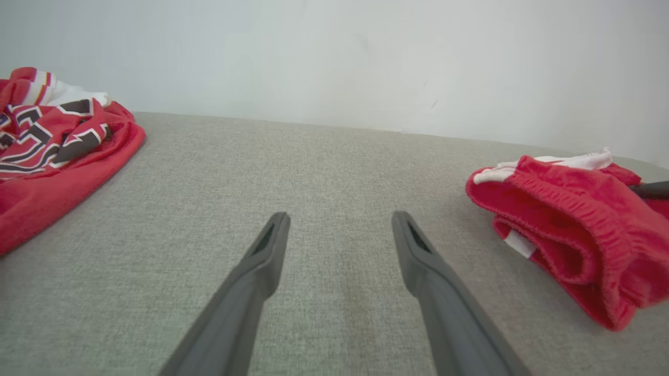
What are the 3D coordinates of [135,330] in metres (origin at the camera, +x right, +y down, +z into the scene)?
(-0.089, 0.068, 0.114)

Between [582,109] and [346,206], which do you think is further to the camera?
[582,109]

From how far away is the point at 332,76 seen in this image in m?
0.46

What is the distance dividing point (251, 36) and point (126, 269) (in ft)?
1.30

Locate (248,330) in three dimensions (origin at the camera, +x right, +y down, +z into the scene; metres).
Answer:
(-0.021, 0.037, 0.064)

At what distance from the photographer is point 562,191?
0.13 meters

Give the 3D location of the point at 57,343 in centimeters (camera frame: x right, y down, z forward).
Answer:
(-11.9, 7.1, 10.5)

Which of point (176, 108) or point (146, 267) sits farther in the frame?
point (176, 108)

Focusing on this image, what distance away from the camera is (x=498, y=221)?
18.3 cm

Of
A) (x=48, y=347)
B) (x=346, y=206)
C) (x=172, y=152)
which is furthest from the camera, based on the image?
(x=172, y=152)

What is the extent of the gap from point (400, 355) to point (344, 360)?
2.6 cm

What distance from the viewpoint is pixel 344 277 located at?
14.6 centimetres

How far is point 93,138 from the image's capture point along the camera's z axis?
0.20 meters

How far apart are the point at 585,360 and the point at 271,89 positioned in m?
0.49

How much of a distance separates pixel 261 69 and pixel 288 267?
39.5cm

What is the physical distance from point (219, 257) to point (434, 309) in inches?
4.77

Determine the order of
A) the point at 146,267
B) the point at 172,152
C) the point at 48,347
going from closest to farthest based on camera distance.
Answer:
the point at 48,347 < the point at 146,267 < the point at 172,152

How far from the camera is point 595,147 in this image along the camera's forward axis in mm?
594

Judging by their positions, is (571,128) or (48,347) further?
(571,128)

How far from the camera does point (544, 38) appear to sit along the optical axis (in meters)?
0.44

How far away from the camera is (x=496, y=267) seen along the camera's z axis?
16.3 centimetres

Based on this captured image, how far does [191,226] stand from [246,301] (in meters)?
0.12

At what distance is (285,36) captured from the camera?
41.8 centimetres
